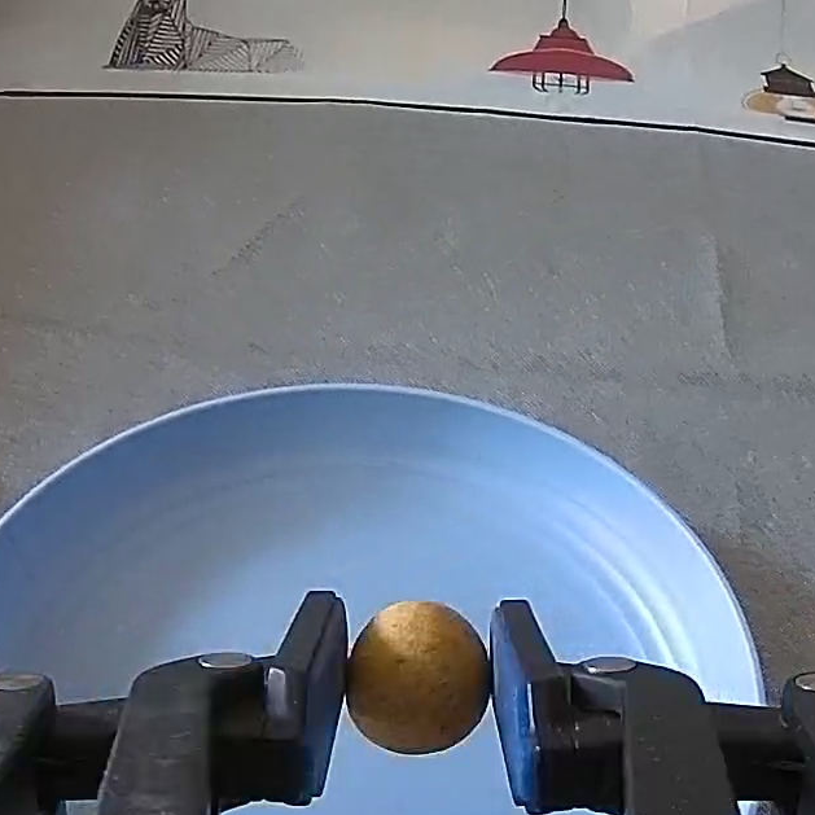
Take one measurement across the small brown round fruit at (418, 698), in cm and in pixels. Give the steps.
Physical size ≈ 2.0 cm
Edges: (418, 601), (418, 753)
Apparent size = 753 − 601 = 152 px
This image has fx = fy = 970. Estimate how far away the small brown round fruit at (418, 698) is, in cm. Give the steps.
Depth = focal length × physical size ÷ apparent size = 970 × 2.0 ÷ 152 = 12.8 cm
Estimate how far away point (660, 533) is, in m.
0.245
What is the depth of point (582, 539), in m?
0.259
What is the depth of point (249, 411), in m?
0.279
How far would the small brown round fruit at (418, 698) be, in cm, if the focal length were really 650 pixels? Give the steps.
Depth = focal length × physical size ÷ apparent size = 650 × 2.0 ÷ 152 = 8.6 cm
